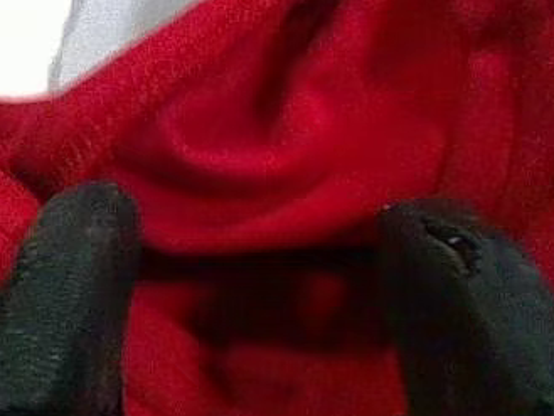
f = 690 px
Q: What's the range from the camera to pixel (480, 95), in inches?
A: Close to 4.7in.
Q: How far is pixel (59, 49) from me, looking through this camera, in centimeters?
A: Somewhere near 19.5cm.
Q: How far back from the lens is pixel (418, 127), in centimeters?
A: 12.5cm from the camera.
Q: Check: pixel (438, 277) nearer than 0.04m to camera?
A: no
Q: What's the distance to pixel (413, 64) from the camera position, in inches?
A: It's about 5.1in away.
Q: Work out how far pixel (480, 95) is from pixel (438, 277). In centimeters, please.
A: approx 5.1cm
